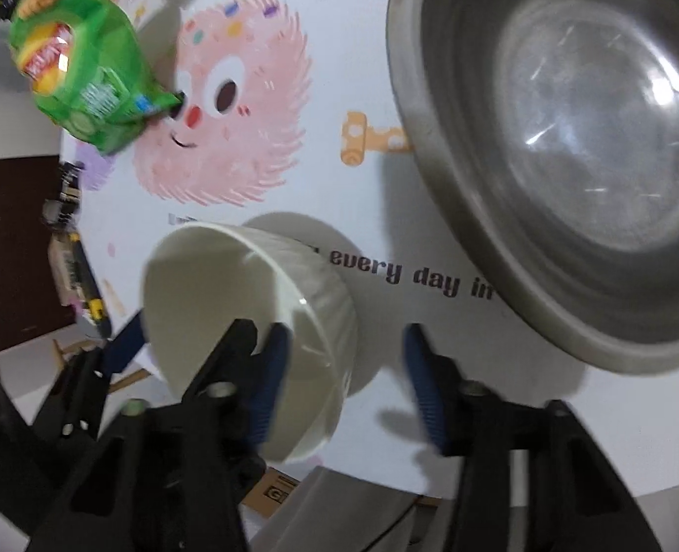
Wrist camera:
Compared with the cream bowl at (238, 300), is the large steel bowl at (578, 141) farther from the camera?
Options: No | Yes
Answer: No
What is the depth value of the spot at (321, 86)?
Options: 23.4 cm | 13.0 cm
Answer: 13.0 cm
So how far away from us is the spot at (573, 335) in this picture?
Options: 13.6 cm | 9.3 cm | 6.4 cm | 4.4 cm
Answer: 6.4 cm
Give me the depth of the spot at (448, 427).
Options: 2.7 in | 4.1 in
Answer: 2.7 in
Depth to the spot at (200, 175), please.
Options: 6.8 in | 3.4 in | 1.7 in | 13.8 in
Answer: 6.8 in
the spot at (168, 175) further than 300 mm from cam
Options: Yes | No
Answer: No
